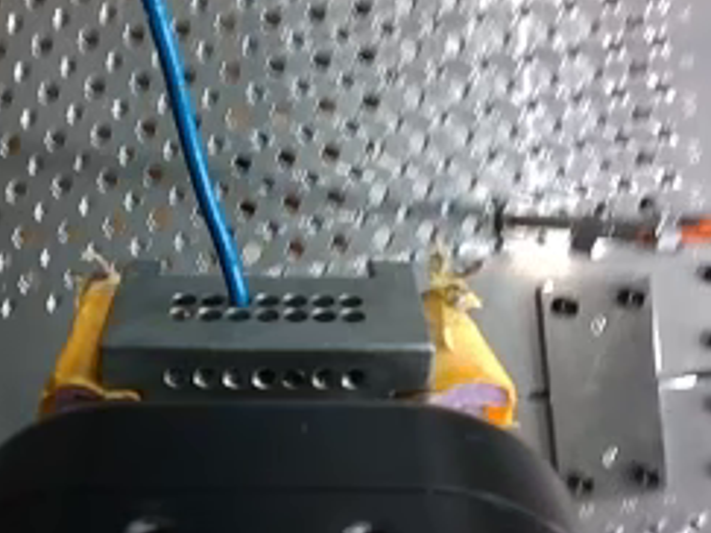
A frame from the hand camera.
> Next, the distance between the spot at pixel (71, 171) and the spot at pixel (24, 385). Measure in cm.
9.9
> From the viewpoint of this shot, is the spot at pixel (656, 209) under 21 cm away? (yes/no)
No.
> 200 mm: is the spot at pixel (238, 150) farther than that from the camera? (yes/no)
Yes.
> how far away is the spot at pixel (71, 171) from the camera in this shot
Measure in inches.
14.9
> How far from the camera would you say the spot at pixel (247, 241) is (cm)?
39.2
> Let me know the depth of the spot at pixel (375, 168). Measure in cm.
39.8
